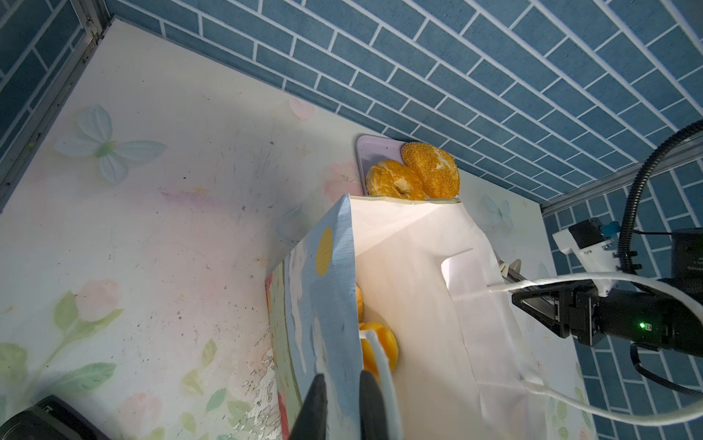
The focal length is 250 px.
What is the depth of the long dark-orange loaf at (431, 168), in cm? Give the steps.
True size ≈ 8.5 cm
Opposite edges: (419, 177), (450, 155)
Size in pixels = √((450 - 419)² + (177 - 155)²) = 38 px
Depth = focal length × true size / size in pixels = 250 × 8.5 / 38 = 55.9 cm
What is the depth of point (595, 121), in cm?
53.6
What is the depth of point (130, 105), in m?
0.368
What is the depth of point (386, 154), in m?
0.542
